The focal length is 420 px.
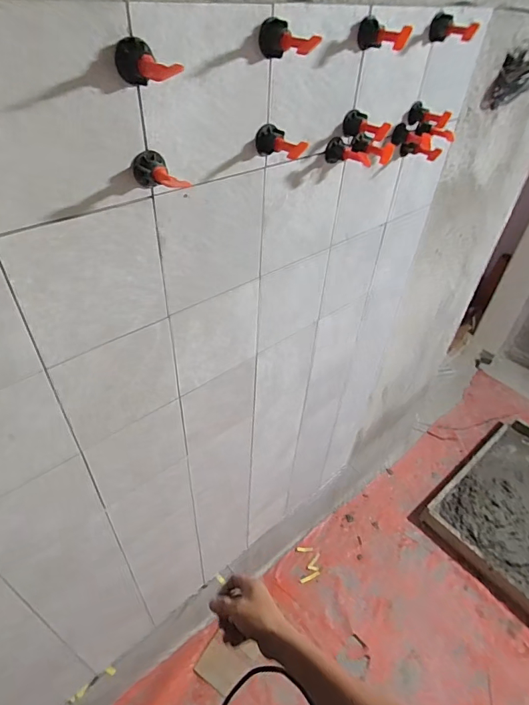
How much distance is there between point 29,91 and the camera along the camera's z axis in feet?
1.00

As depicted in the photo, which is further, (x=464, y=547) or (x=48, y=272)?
(x=464, y=547)

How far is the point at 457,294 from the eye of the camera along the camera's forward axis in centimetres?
135.2

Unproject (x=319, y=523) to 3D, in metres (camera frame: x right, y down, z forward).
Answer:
(0.225, 0.695, 1.694)

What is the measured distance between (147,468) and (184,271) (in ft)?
1.10

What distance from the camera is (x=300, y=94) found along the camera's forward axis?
474mm

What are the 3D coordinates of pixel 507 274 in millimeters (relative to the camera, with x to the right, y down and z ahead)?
(1347, -432, 2306)

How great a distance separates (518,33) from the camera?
0.76 m

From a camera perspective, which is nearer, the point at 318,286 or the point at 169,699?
the point at 318,286

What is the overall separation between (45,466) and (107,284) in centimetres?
25.3

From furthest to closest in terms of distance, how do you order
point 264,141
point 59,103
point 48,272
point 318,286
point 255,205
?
point 318,286
point 255,205
point 264,141
point 48,272
point 59,103

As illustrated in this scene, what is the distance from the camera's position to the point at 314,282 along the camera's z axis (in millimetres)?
702

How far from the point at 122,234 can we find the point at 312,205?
289 millimetres

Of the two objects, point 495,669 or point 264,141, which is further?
point 495,669

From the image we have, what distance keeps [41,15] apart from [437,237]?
0.96 m

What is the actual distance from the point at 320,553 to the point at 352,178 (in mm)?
1446

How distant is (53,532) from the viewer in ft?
1.99

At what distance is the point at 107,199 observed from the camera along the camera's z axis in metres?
0.39

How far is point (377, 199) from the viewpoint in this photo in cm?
69.4

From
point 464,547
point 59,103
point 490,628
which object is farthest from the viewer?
point 464,547

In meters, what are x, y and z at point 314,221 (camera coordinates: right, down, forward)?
(0.075, -0.196, 0.620)

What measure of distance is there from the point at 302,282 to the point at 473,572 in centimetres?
153.4

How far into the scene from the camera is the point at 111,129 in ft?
1.18
